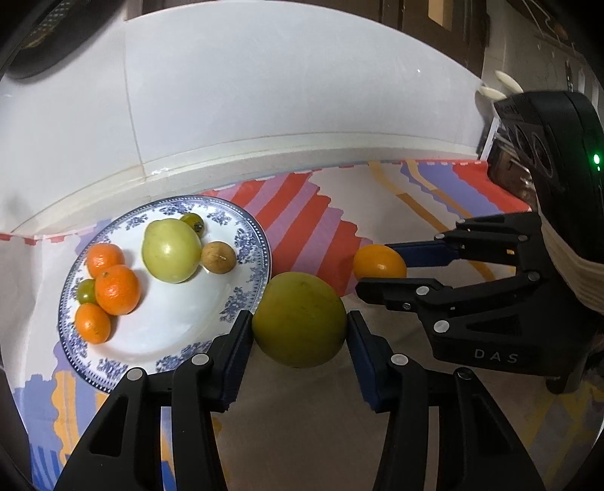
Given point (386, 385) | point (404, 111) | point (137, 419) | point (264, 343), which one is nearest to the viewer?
point (137, 419)

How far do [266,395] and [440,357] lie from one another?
0.322ft

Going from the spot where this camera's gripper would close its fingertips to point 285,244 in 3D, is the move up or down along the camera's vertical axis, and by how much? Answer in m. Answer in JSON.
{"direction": "up", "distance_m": 0.046}

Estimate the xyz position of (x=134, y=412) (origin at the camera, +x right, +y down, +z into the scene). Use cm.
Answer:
(-5.0, 4.7, 4.5)

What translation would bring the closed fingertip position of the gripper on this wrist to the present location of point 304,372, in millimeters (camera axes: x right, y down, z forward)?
(4, 37, 1)

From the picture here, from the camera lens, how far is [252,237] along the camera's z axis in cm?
19.8

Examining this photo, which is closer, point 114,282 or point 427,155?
point 114,282

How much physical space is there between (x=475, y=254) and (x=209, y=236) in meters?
0.221

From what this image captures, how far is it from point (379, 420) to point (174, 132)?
0.319 metres

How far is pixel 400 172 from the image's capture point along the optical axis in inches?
13.26

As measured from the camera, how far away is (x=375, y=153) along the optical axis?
12.68 inches

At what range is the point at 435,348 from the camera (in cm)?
7.8

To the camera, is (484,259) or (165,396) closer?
(165,396)

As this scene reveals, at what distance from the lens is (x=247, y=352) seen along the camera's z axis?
0.100 meters

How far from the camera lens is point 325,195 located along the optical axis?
10.85 inches

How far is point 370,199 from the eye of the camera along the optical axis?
276mm

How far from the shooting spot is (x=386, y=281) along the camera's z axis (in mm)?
127

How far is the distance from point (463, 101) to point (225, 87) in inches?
18.28

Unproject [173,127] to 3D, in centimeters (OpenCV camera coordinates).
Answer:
(-14.0, -14.4, 20.1)

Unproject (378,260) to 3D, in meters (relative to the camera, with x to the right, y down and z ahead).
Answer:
(0.050, 0.002, 0.141)

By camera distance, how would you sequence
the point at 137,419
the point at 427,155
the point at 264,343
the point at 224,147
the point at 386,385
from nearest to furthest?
1. the point at 137,419
2. the point at 386,385
3. the point at 264,343
4. the point at 224,147
5. the point at 427,155

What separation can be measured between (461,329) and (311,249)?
0.495 ft

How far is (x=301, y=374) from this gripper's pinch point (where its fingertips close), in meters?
0.038

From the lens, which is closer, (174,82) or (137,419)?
(137,419)

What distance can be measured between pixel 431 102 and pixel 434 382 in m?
0.439

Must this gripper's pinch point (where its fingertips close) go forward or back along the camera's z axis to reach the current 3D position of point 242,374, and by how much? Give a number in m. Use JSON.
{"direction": "back", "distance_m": 0.044}

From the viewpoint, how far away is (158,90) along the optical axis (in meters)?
0.162
